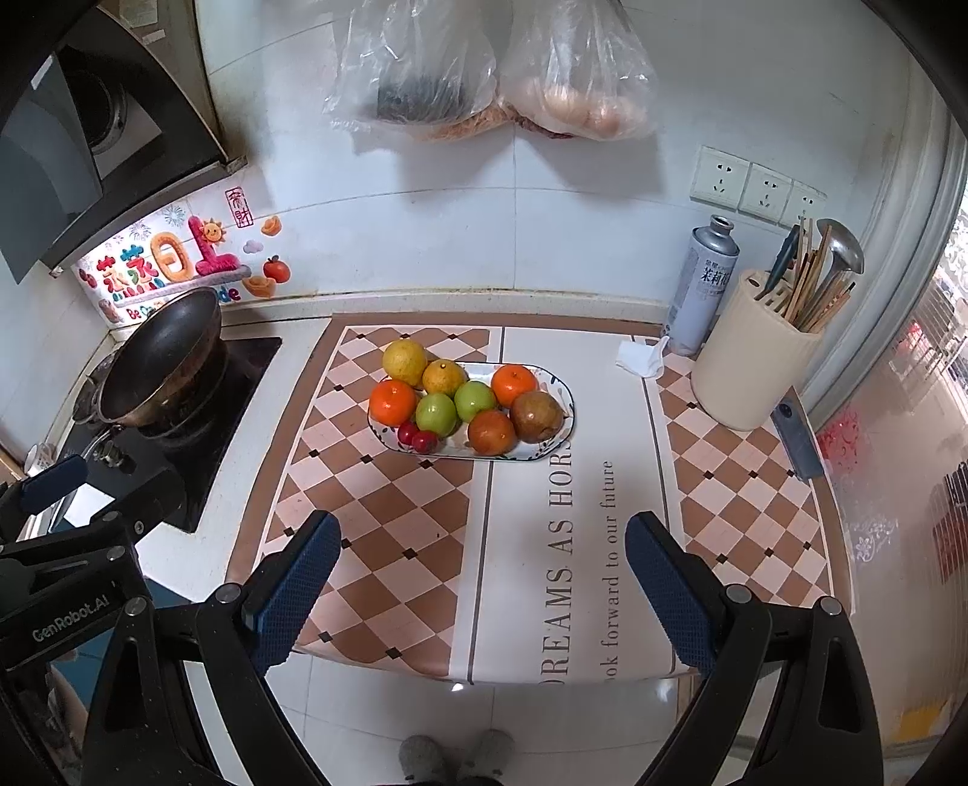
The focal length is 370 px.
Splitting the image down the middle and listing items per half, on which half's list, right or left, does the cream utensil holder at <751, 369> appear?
right

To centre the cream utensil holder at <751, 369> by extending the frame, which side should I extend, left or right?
right

